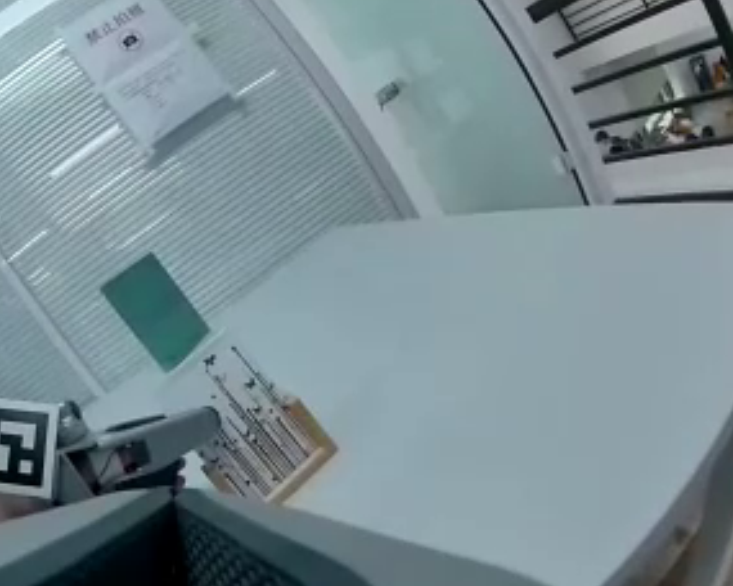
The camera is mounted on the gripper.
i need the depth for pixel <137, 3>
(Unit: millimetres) I'd estimate 873 mm.
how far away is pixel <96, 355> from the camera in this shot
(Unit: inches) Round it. Around 36 in.
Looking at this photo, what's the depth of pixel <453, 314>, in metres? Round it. I'd say 0.46 m.
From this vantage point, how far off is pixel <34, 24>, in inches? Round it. The camera is 29 in from pixel <34, 24>.
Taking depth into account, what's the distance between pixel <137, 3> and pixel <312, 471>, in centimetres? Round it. Somewhere around 130 cm.
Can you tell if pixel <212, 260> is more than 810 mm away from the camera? yes
